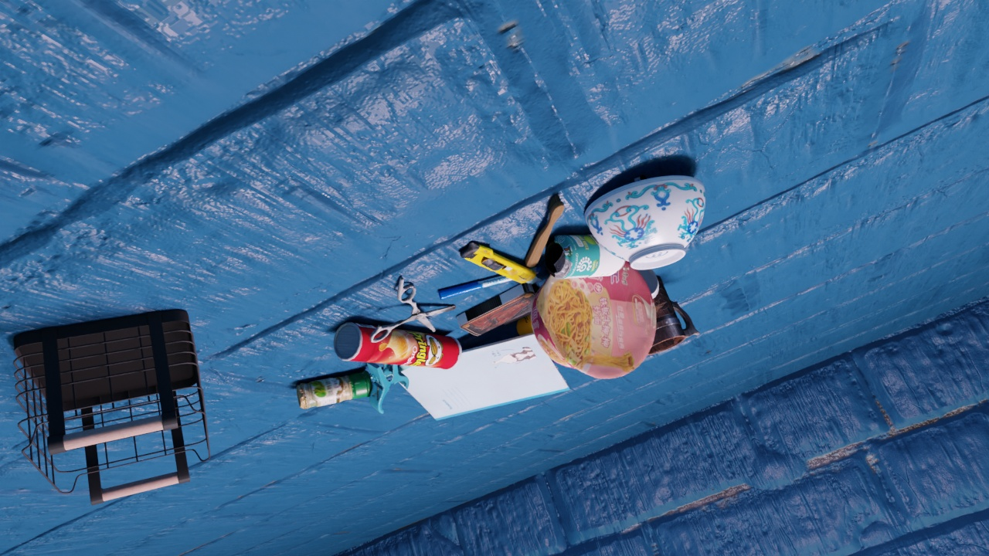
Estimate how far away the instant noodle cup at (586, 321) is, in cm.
97.2
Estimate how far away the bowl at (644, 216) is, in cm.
84.0
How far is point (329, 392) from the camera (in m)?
1.062
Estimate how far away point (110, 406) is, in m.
0.711
